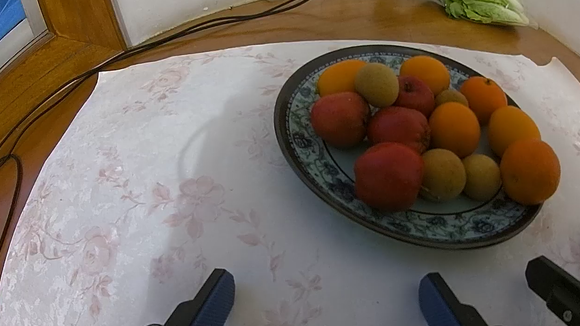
Would a small pan to the right move the blue-patterned plate @ x=457, y=224 closer to the edge of the picture?
Answer:
no
After the wrist spins the camera 360 degrees about its viewing axis, where does the blue-patterned plate @ x=457, y=224 appear, right or left?
Answer:
right
